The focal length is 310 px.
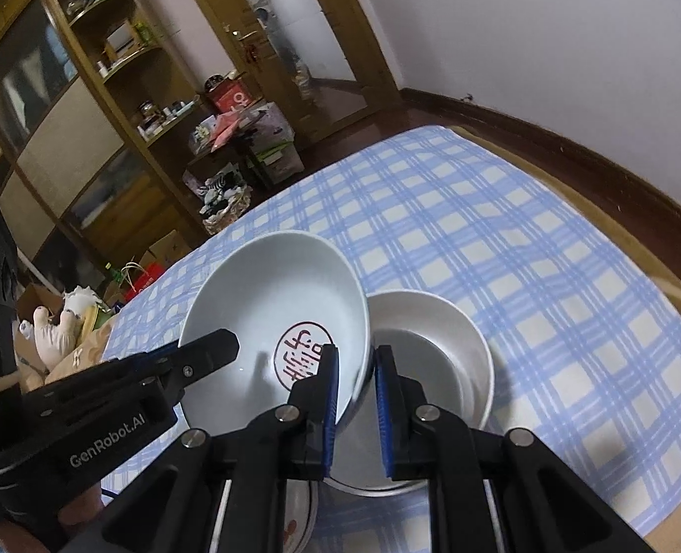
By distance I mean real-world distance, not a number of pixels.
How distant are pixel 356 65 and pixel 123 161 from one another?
1.567m

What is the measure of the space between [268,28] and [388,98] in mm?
993

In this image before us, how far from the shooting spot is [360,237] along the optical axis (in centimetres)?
38.2

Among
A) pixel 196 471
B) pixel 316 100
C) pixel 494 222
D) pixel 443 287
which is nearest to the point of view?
pixel 196 471

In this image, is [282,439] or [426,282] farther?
[426,282]

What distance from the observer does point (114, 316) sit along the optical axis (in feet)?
2.112

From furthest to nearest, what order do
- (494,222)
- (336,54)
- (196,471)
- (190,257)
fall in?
(336,54), (190,257), (494,222), (196,471)

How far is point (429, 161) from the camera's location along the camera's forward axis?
442mm

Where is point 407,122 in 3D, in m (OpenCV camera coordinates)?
(0.411, -0.964, 1.720)

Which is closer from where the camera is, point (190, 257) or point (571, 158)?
point (190, 257)

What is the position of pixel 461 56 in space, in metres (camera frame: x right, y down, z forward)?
(0.573, -1.076, 1.125)

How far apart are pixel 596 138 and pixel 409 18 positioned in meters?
1.220

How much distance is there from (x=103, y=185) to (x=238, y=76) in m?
1.011

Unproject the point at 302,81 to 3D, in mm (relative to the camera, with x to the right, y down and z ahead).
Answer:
(-288, -1381, 1848)

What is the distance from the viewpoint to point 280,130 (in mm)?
1511

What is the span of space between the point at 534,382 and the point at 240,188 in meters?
1.538

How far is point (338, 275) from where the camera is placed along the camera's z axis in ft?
0.471

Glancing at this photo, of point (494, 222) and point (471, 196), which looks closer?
point (494, 222)

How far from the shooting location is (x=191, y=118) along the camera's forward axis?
133.6cm

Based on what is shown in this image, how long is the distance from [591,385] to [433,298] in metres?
0.147

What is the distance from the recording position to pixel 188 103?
1288mm

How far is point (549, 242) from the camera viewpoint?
0.266 m

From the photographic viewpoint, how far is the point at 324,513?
198 mm
